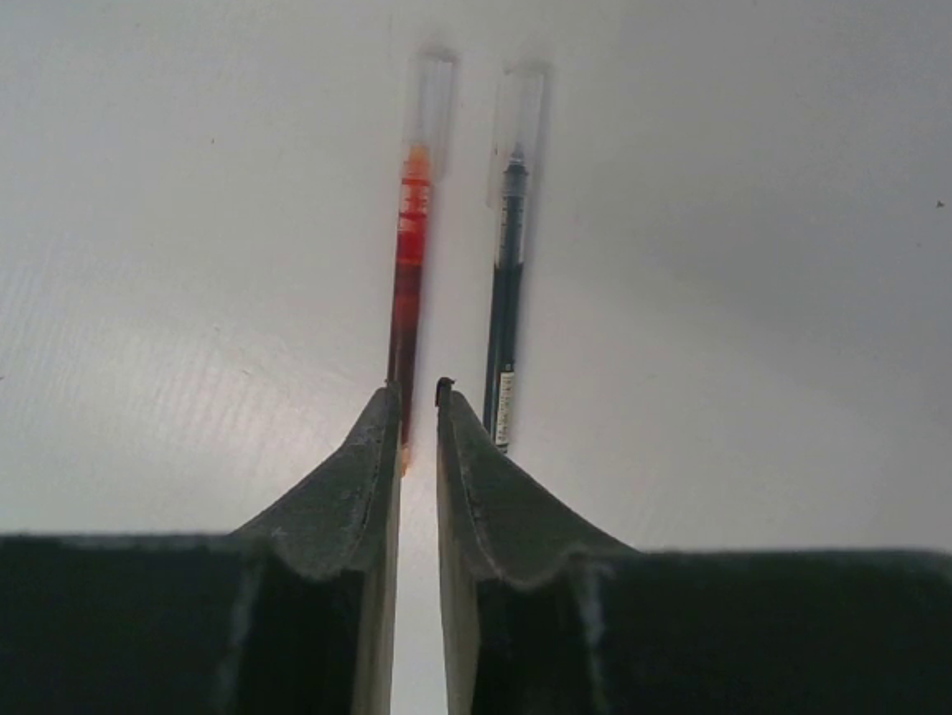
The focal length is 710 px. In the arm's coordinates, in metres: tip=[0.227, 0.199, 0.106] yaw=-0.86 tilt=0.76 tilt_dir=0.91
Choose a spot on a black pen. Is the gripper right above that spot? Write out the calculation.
Black pen: at (521, 89)
Where the gripper would land: (475, 326)
Offset right in the picture ≈ 0.015 m
Offset up in the picture ≈ 0.079 m
Picture right, in the arm's axes = (cos(yaw), sin(yaw)) = (cos(-0.86), sin(-0.86)) = (0.652, -0.758)
Picture up, in the arm's axes = (-sin(yaw), cos(yaw)) = (0.758, 0.652)
Move = offset right × picture right + offset up × picture up = 0.015 × (0.652, -0.758) + 0.079 × (0.758, 0.652) = (0.070, 0.040) m
Target = tip + move = (0.227, 0.199) + (0.070, 0.040) = (0.297, 0.239) m
Distance to move = √(0.070² + 0.040²) = 0.081 m
Lined up (within 0.02 m)? 0.081 ≥ 0.02, so no
